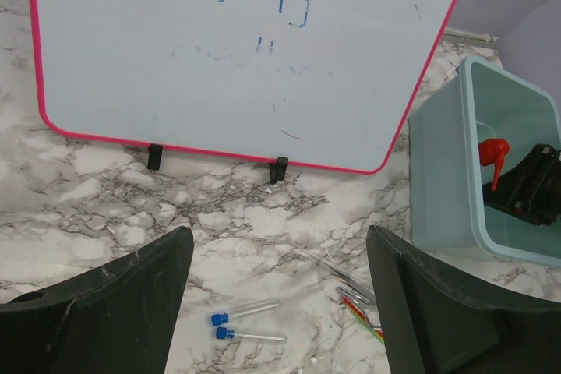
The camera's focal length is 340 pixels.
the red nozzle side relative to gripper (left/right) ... Right
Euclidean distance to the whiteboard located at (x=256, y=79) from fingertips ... 27.2 centimetres
